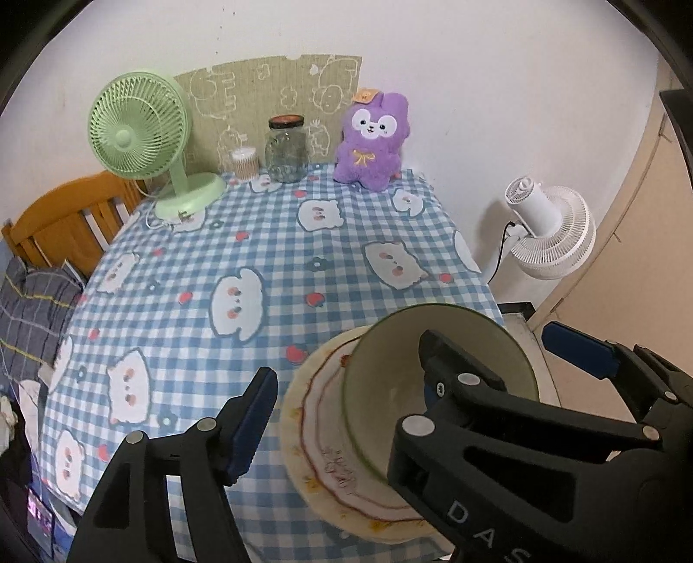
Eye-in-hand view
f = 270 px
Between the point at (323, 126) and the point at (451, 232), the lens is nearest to the point at (451, 232).
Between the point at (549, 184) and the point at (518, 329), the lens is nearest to the point at (549, 184).
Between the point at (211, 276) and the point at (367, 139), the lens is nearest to the point at (211, 276).
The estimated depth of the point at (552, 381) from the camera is 40.7 inches.
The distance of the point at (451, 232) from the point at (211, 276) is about 15.7 inches.
